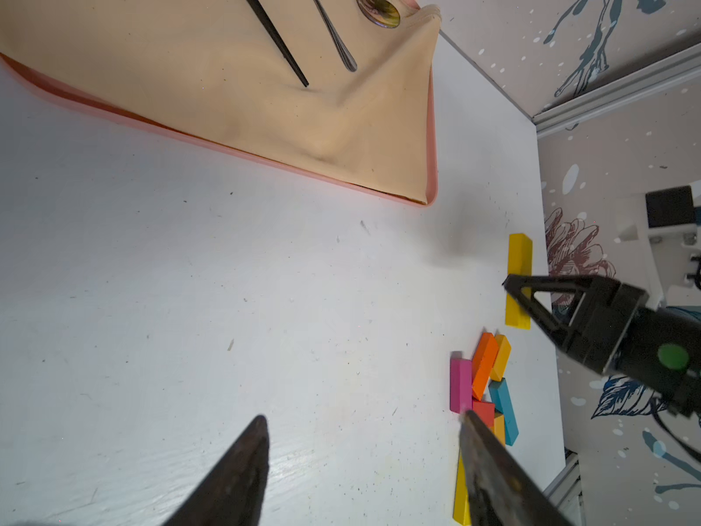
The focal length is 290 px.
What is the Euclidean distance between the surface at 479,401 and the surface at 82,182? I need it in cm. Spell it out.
Forty-five centimetres
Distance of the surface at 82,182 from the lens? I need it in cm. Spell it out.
Eighteen centimetres
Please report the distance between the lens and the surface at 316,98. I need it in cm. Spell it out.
Twenty-eight centimetres
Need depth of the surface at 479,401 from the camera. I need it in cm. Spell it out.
Thirty-nine centimetres
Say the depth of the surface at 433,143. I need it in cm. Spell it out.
Thirty-eight centimetres
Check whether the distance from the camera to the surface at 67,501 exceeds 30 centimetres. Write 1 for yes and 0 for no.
0
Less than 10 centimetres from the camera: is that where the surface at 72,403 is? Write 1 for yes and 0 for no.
0
